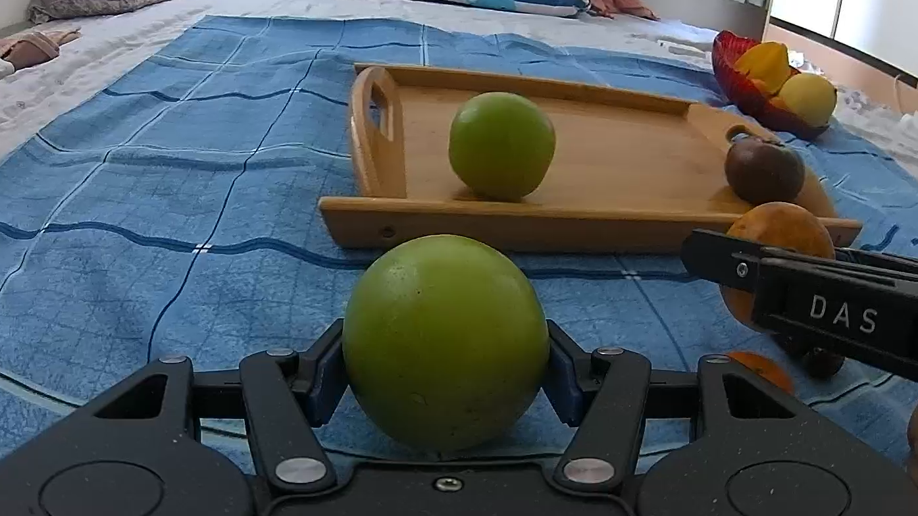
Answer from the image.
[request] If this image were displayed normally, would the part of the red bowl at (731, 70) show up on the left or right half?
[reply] right
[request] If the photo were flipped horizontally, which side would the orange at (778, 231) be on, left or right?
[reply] left
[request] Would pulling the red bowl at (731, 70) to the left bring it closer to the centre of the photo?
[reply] yes
